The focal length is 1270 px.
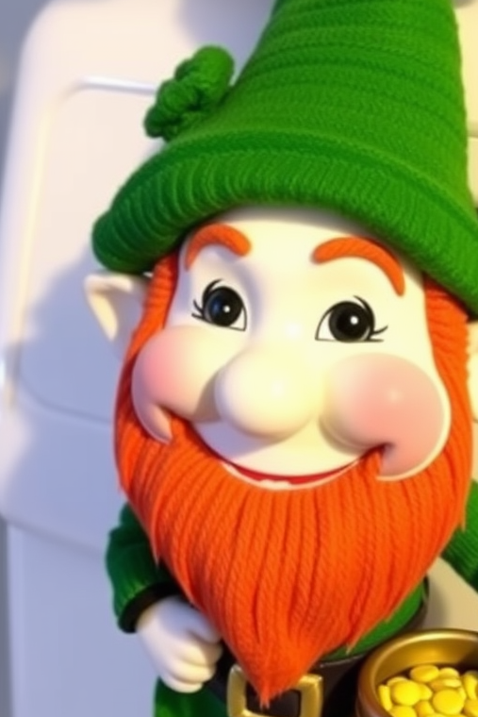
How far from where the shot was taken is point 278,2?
1.32 feet

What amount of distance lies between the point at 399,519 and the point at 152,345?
82mm

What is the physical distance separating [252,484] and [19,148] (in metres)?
0.24

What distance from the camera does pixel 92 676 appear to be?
1.83ft

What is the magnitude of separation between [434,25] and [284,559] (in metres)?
0.16

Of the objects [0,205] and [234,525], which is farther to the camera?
[0,205]

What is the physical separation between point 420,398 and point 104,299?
0.39 feet

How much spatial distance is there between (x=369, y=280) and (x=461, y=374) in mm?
42

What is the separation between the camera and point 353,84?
0.35 m

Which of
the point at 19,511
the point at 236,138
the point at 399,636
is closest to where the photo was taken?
the point at 236,138

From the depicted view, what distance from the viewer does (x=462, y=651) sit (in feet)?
1.31

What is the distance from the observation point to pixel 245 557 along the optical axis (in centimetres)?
35

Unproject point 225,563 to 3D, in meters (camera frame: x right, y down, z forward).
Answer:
(0.00, 0.06, 0.35)

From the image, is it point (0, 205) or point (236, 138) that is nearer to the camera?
point (236, 138)

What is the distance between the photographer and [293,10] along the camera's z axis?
38 cm

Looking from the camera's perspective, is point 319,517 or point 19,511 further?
point 19,511

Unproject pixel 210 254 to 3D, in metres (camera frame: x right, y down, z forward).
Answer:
(-0.01, -0.03, 0.35)

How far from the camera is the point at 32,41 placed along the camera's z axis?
0.52m

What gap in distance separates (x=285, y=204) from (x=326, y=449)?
0.22ft

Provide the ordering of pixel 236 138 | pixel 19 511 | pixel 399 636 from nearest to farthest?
pixel 236 138 → pixel 399 636 → pixel 19 511

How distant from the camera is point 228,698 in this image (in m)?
0.41

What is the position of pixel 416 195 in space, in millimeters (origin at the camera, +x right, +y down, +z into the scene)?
(46, -43, 330)

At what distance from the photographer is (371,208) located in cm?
33
